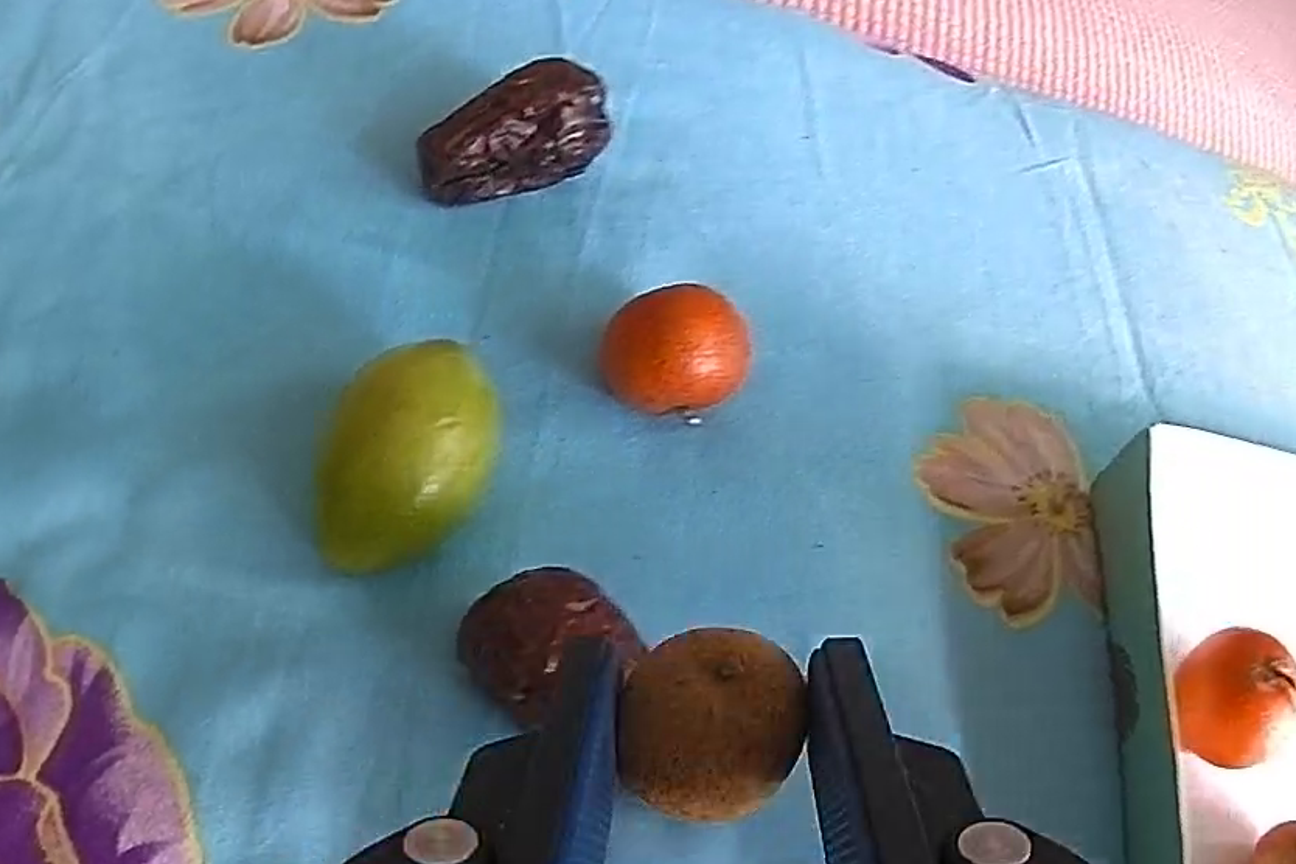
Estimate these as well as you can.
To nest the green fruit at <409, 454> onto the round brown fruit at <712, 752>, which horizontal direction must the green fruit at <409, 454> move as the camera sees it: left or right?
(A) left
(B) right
B
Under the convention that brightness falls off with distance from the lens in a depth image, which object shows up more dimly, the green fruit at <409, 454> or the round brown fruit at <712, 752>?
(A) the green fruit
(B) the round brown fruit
A
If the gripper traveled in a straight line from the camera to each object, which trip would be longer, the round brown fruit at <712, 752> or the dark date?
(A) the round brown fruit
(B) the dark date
B
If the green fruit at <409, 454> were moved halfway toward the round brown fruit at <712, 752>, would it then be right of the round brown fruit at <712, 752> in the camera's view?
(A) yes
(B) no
B
